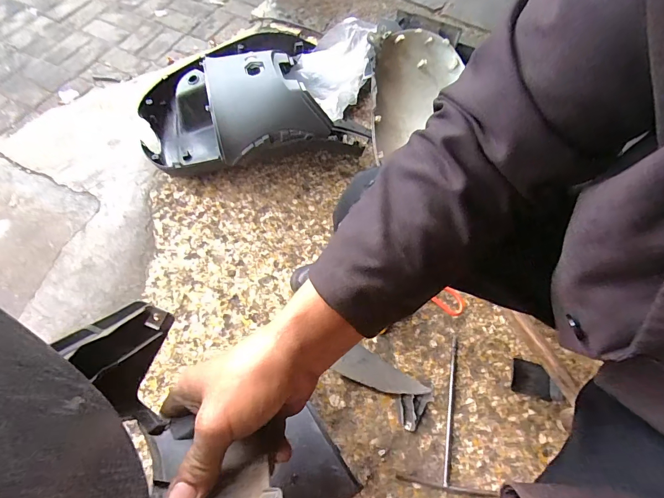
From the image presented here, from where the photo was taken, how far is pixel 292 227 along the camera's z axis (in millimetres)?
886

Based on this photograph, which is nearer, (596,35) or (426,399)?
(596,35)

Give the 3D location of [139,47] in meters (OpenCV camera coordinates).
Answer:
(-0.772, -0.810, 1.405)

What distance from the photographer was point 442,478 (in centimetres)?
65.2

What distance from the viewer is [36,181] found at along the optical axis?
1.005 m

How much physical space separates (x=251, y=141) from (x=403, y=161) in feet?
2.035

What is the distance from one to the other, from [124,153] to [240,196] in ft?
1.242

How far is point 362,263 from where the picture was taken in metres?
0.247

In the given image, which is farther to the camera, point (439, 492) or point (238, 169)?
point (238, 169)

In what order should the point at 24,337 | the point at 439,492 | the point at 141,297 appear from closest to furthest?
the point at 24,337 < the point at 439,492 < the point at 141,297

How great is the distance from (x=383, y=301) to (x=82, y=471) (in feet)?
0.649

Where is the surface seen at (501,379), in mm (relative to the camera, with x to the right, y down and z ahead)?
(352, 273, 730)

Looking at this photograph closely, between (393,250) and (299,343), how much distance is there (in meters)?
0.091

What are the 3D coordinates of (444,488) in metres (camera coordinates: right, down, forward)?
(0.206, 0.442, 0.645)

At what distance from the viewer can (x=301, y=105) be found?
822mm

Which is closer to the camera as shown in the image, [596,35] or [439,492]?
[596,35]

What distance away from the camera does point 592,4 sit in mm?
171

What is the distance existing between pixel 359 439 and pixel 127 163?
2.996 ft

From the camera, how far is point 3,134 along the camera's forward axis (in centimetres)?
119.2

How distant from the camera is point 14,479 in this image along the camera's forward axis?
0.493ft

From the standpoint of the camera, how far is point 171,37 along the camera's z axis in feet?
4.762

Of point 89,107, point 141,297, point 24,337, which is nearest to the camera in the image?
point 24,337

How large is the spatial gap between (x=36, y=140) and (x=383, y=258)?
136.4 centimetres
